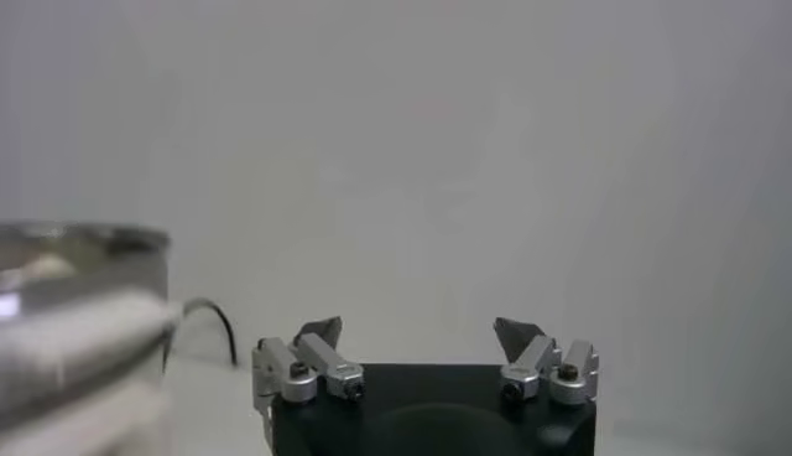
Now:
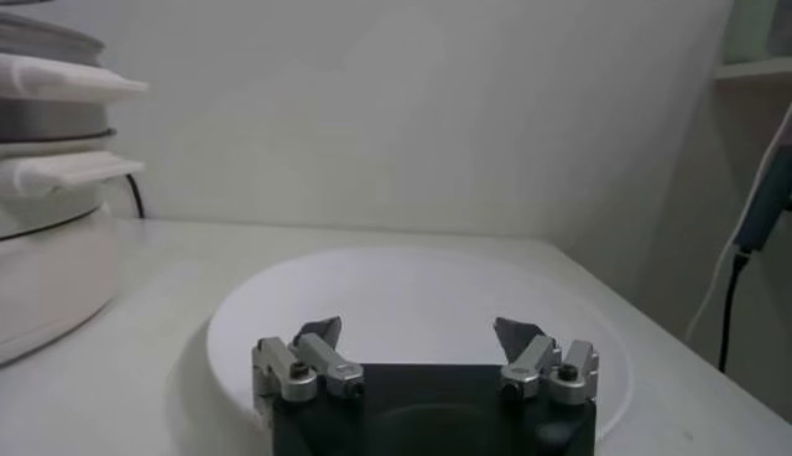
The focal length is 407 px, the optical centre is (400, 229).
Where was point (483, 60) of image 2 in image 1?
[641, 214]
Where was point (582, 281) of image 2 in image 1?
out of view
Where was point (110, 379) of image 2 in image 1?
out of view
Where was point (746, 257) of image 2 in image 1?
out of view
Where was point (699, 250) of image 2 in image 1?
out of view
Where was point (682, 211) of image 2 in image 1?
out of view
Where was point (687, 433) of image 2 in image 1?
out of view
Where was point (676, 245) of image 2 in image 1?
out of view
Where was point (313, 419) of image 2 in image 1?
on the gripper
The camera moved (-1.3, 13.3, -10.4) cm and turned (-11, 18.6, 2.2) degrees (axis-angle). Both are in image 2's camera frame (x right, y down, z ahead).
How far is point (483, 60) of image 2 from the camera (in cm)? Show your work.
Match in image 1: (641, 214)
Lens distortion: small
Without the rotation = (641, 214) rotated by (11, -18.6, -2.2) degrees = (488, 134)
Shift in y = 134 − 60 = 74 px
Pixels from centre = 134 − 229 = -95 px
Depth = (focal length × move down − pixels from centre × move ahead) / shift = (407 × 13.3 − (-95) × (-10.4)) / 74 = (5413.1 − 988) / 74 = 4425.1 / 74 = 59.8 cm
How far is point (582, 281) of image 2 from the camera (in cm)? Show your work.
Match in image 1: out of view, so can't triangulate
Estimated depth ≈ 52.1 cm
